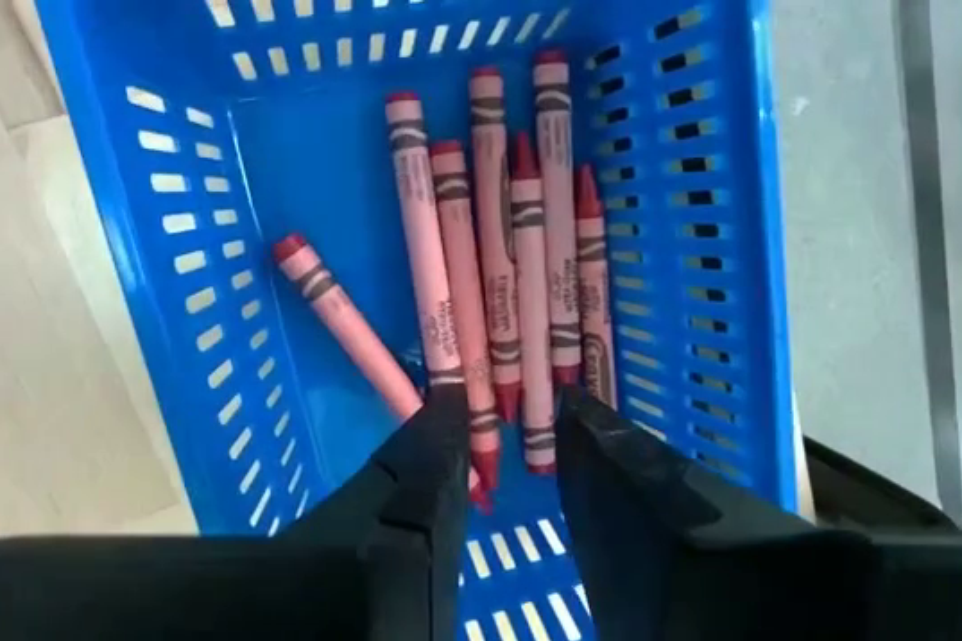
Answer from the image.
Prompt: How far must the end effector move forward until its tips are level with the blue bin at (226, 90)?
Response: 1.6 inches

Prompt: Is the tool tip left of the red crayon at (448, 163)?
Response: no

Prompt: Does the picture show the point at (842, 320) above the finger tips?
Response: yes

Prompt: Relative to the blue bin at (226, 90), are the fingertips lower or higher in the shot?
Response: lower

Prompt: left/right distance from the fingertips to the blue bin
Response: left: 2.5 inches

